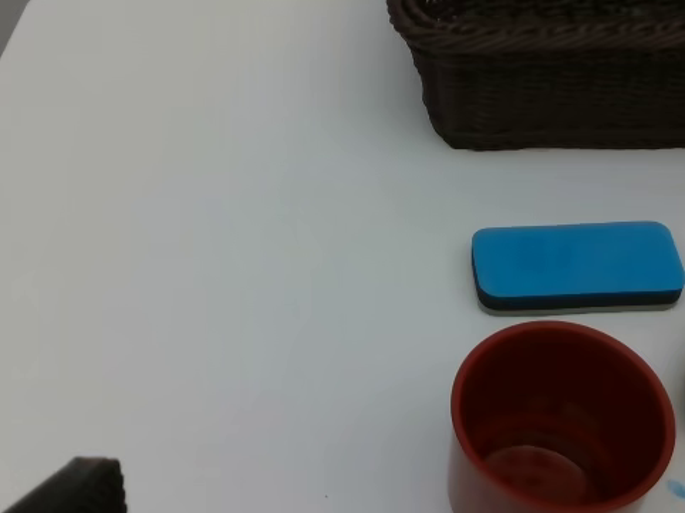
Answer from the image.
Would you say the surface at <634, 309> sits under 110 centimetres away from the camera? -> Yes.
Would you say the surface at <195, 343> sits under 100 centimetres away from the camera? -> Yes.
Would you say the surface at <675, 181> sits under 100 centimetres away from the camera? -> Yes.
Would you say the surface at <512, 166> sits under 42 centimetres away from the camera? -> No.
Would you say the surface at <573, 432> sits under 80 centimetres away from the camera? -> Yes.
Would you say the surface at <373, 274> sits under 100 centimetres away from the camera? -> Yes.
